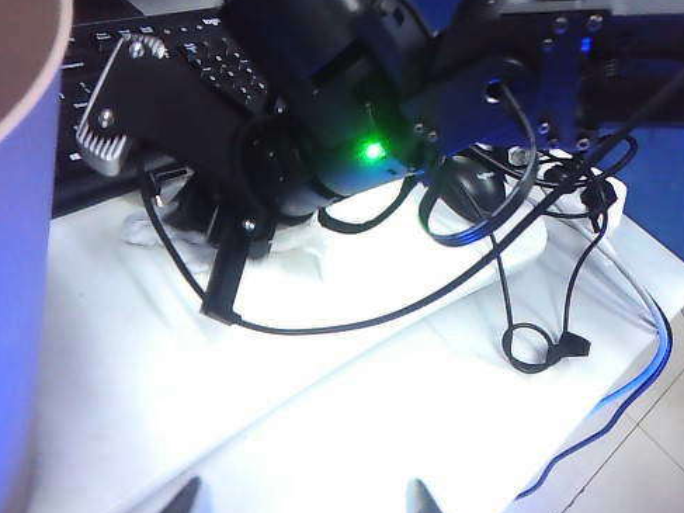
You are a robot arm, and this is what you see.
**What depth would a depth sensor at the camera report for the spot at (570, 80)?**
24.4 centimetres

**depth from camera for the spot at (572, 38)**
23.6 centimetres

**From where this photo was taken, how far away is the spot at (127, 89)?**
32.0 centimetres

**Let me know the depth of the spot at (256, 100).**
53.2 centimetres

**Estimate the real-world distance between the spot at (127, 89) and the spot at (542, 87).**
20.1 centimetres

